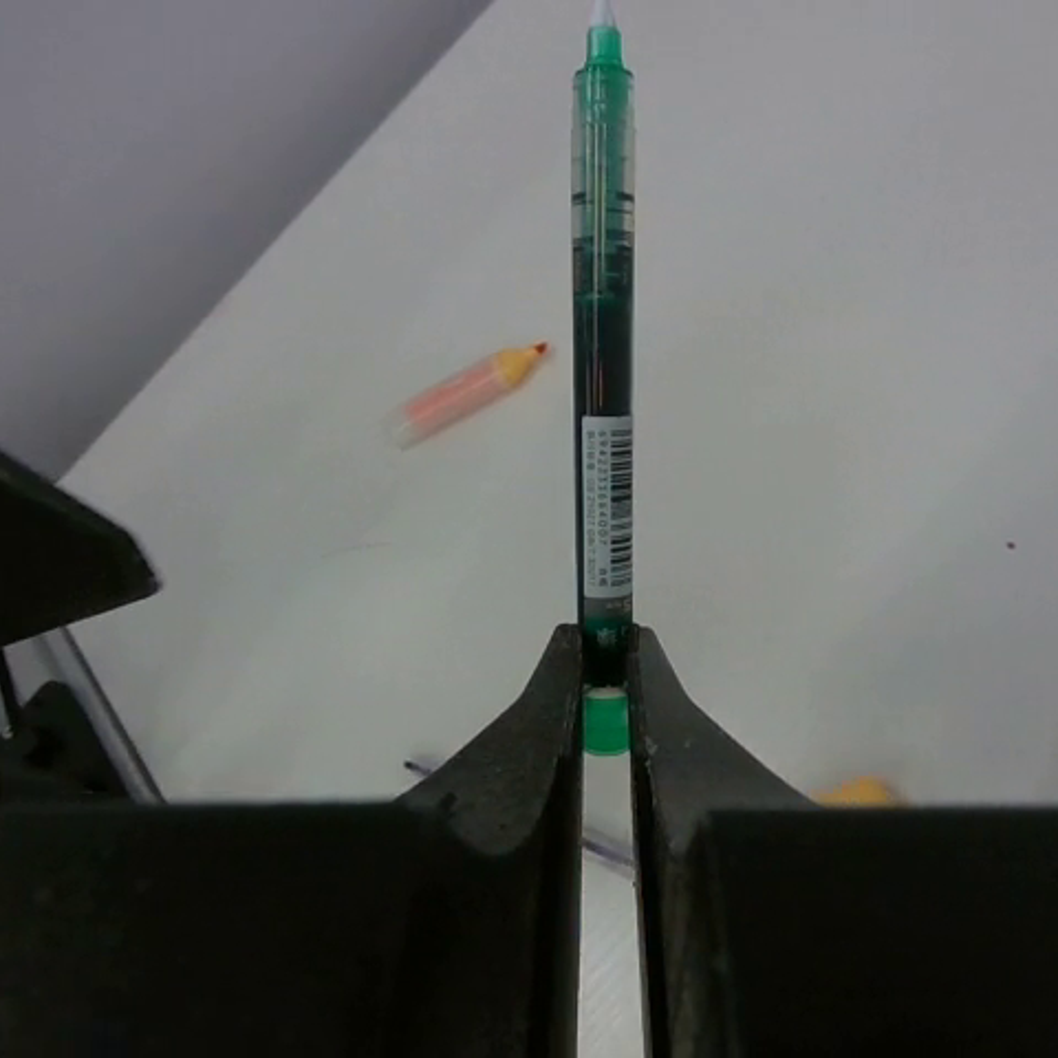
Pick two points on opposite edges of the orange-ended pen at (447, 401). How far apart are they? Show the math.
Real size ≈ 10.0 cm
Edges: (392, 432), (547, 347)
Size in pixels = √((547 − 392)² + (432 − 347)²) = 177 px
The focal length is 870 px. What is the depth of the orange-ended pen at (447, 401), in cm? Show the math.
Depth = focal length × real size / size in pixels = 870 × 10.0 / 177 = 49.2 cm
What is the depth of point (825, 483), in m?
0.374
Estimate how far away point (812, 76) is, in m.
0.485
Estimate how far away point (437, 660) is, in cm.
41.6
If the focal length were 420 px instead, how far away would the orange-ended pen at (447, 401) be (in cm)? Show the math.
Depth = focal length × real size / size in pixels = 420 × 10.0 / 177 = 23.7 cm
